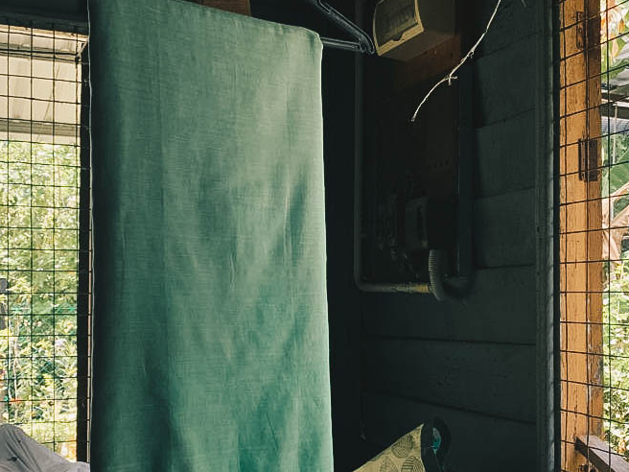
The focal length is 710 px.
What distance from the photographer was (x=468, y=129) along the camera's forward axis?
1.96 meters

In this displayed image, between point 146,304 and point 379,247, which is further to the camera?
point 379,247

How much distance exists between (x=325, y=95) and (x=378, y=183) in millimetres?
454

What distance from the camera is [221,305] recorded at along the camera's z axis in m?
0.99

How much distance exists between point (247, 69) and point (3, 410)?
2.87 m

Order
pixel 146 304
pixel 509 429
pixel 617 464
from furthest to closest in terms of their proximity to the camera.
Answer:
pixel 509 429 → pixel 617 464 → pixel 146 304

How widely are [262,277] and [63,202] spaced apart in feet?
15.6

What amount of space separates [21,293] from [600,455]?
164cm

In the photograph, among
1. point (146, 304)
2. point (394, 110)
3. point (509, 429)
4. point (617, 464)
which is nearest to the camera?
point (146, 304)

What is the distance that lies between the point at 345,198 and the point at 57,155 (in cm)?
368

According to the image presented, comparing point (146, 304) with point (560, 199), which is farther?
point (560, 199)

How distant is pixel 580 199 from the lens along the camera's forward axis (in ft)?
5.40

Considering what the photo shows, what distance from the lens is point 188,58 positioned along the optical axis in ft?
3.26

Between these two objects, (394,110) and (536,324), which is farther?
(394,110)

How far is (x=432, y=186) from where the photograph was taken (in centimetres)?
209

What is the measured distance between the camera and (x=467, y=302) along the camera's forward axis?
1.97m

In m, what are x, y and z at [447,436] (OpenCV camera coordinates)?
(0.31, 0.47, 1.63)

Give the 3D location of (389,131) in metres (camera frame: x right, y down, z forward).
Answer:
(0.25, -0.34, 2.38)

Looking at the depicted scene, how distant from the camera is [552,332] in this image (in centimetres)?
162

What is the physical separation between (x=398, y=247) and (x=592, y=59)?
0.82m

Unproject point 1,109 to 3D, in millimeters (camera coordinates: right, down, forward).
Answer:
(-1367, -548, 3175)

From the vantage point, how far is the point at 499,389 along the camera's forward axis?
71.8 inches

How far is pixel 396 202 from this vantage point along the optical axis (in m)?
2.28
